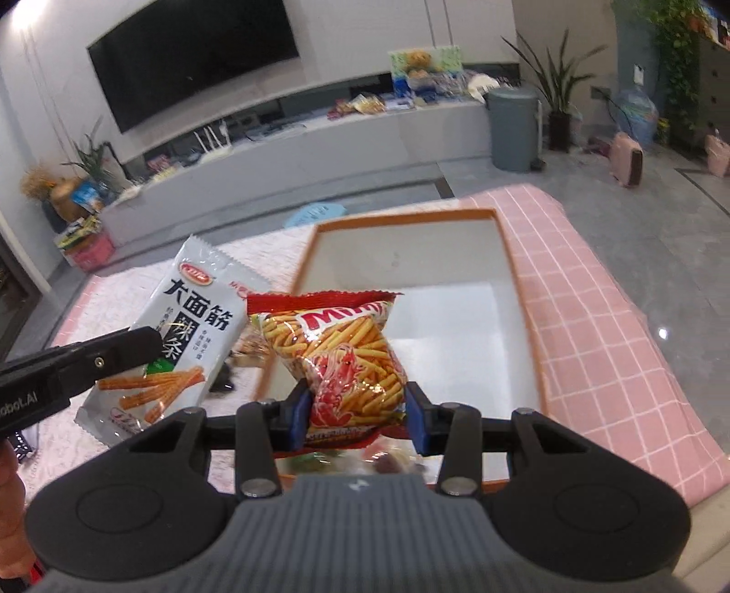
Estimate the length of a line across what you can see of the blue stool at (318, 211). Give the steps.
Real size: about 20.2 cm
Opposite edges: (289, 219), (342, 205)
Size in the image = sqrt((342 - 289)^2 + (219 - 205)^2) = 55 px
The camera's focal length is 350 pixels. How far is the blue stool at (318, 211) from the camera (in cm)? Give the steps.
Depth = focal length * real size / size in the image = 350 * 20.2 / 55 = 128.5 cm
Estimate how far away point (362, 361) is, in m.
0.133
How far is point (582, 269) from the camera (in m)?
0.416
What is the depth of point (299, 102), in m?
1.674
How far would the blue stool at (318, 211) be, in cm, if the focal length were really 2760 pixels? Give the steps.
Depth = focal length * real size / size in the image = 2760 * 20.2 / 55 = 1013.7 cm
